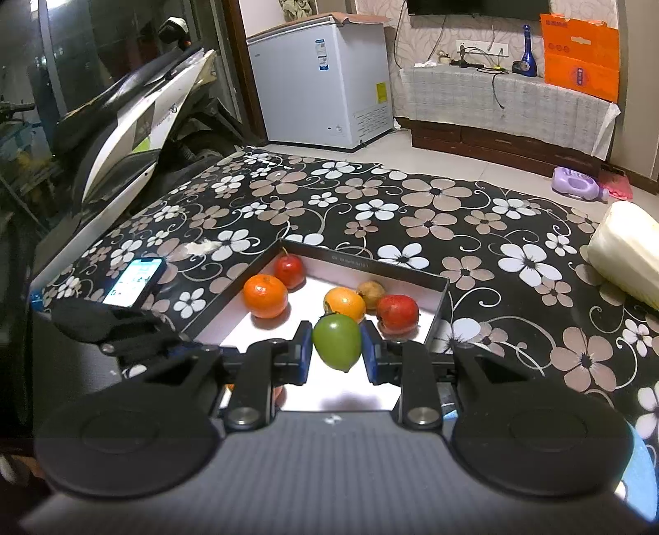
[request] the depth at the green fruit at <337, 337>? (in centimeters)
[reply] ~13.3 cm
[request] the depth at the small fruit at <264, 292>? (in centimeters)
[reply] ~25.9 cm
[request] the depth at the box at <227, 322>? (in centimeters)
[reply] ~26.6 cm
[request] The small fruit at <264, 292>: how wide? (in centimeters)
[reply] ~4.0 cm
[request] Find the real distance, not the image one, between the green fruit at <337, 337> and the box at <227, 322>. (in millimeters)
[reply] ~168 mm
